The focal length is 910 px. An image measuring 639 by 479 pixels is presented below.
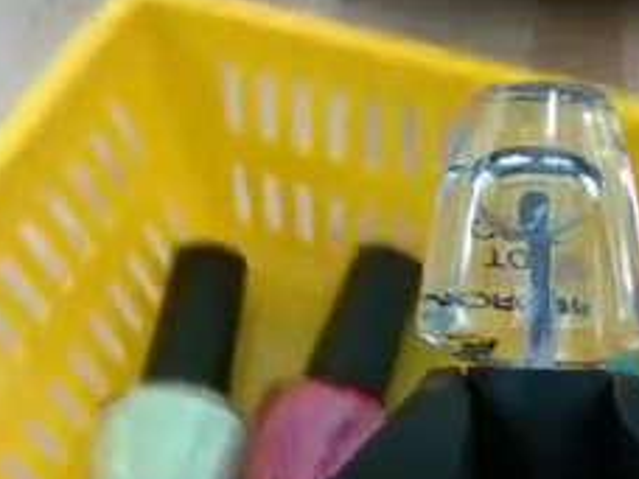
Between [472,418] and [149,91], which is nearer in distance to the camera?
[472,418]

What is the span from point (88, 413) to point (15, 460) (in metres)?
0.02

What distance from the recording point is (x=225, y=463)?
157 mm

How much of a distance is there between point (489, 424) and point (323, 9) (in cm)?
17.9

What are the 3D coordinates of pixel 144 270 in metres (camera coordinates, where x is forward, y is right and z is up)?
(0.181, -0.033, -0.006)

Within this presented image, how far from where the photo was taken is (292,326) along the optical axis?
18.8 cm

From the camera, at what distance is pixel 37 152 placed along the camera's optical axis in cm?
15.1

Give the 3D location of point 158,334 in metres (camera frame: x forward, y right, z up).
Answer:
(0.173, -0.029, -0.018)

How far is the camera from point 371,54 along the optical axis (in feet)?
0.51

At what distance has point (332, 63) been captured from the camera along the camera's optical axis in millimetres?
160

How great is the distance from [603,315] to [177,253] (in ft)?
0.35

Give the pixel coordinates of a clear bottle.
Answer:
[536,261]

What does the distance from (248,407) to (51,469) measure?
0.04m

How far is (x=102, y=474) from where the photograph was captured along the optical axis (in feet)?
0.52

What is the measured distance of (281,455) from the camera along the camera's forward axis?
154 millimetres

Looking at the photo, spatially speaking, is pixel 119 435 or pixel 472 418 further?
pixel 119 435

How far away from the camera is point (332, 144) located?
6.78 inches

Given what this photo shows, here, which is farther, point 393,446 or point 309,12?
point 309,12
